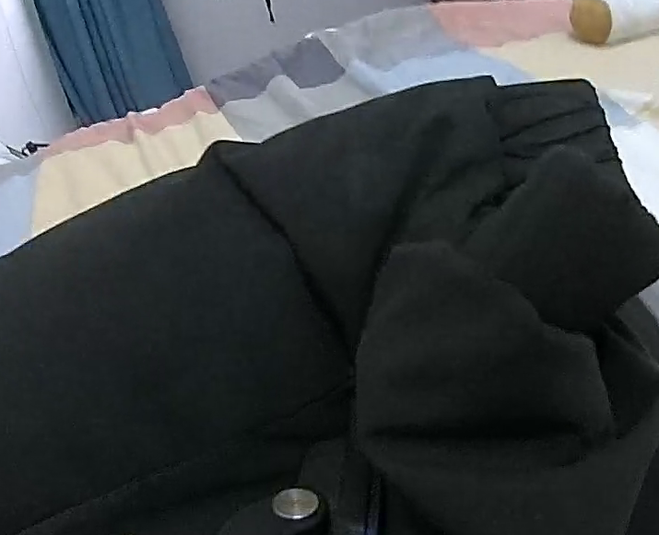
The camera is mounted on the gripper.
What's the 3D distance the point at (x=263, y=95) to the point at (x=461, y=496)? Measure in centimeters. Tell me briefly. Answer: distance from the point at (x=263, y=95) to the point at (x=461, y=496) is roughly 55.7 centimeters
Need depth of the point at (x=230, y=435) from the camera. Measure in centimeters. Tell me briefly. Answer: The point at (x=230, y=435) has a depth from the camera of 13.9 centimeters.
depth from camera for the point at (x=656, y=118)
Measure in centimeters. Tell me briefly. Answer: The point at (x=656, y=118) lies at roughly 40.6 centimeters from the camera.
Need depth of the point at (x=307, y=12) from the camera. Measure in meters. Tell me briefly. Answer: The point at (x=307, y=12) lies at roughly 1.961 meters from the camera.
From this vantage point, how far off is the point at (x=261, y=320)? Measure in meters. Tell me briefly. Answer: The distance from the camera to the point at (x=261, y=320) is 0.141 meters.
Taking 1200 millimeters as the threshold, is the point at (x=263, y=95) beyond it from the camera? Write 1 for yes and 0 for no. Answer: 0
